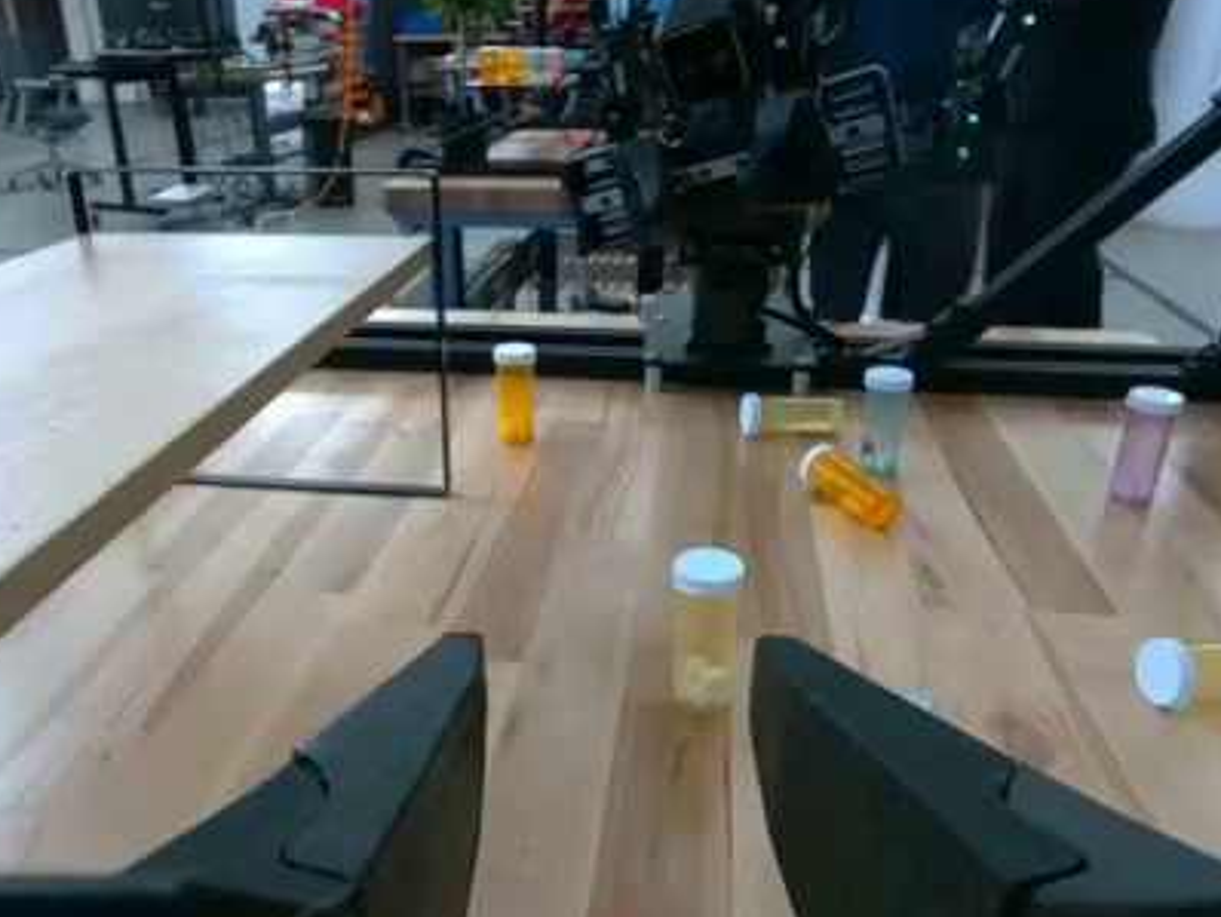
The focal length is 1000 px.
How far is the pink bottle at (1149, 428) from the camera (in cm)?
54.9
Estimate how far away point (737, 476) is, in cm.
58.5
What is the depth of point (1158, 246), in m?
3.911
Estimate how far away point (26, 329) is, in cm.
35.9
